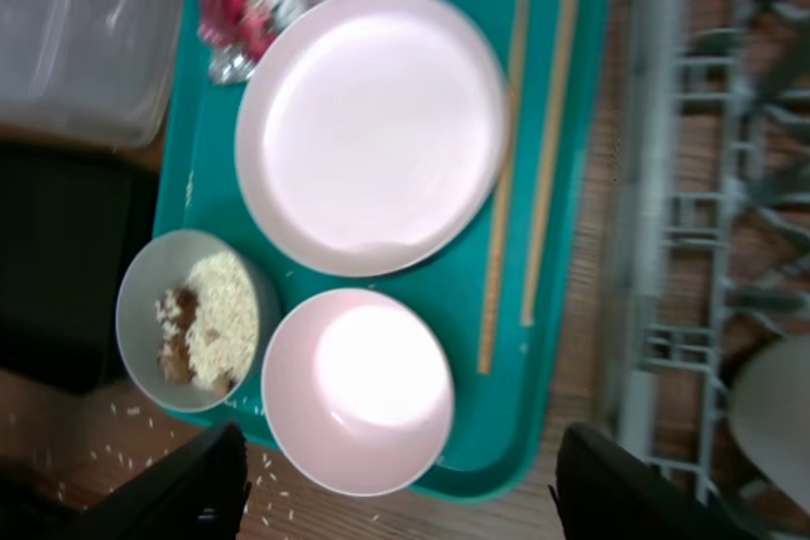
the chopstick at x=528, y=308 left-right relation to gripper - right
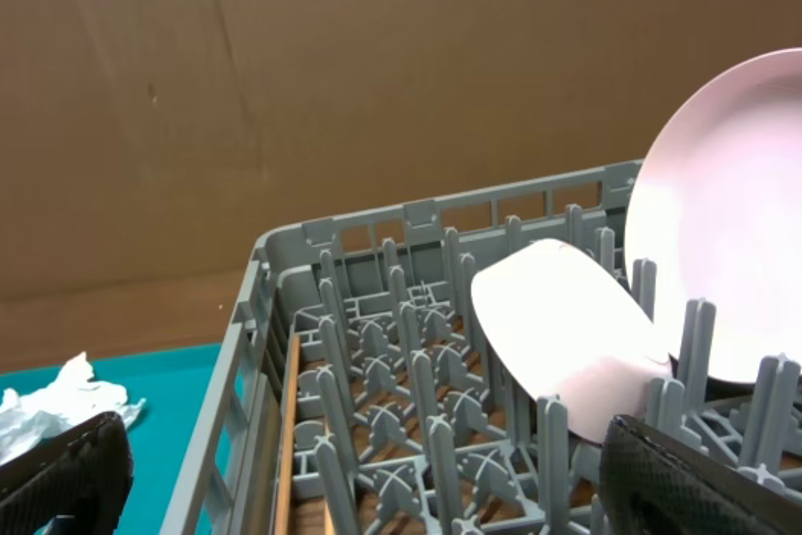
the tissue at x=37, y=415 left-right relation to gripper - left
